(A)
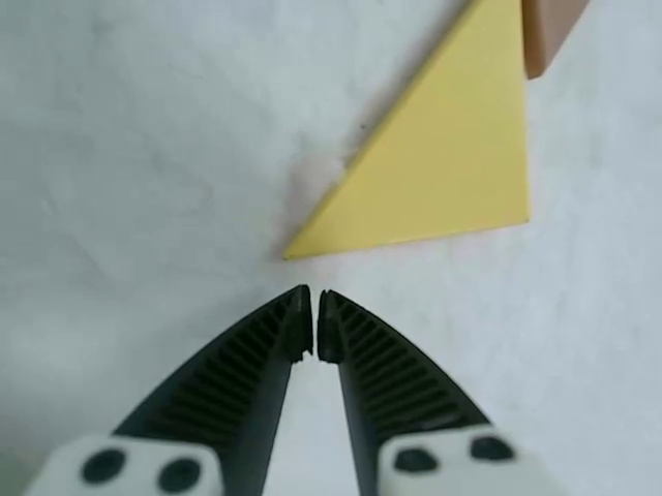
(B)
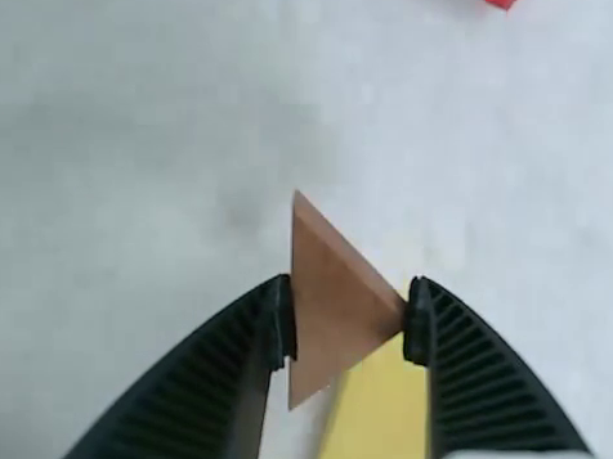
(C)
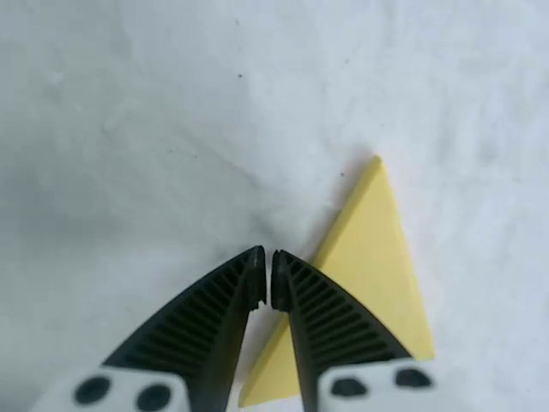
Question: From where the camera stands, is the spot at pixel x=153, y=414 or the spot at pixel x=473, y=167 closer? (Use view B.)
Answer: The nearer one is the spot at pixel x=153, y=414.

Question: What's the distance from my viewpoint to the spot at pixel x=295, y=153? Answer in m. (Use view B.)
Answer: Close to 0.148 m.

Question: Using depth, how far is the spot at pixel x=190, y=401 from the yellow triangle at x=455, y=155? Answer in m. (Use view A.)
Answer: That's roughly 0.096 m.

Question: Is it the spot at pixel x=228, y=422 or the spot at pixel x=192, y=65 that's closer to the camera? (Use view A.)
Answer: Pretty sure it's the spot at pixel x=228, y=422.

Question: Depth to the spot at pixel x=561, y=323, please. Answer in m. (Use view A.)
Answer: It's roughly 0.154 m from the lens.

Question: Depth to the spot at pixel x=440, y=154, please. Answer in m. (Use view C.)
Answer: Its depth is about 0.117 m.

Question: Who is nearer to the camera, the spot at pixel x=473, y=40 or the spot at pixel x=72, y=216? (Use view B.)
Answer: The spot at pixel x=473, y=40 is closer.

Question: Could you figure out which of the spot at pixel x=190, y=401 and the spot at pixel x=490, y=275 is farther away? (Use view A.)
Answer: It's the spot at pixel x=490, y=275.

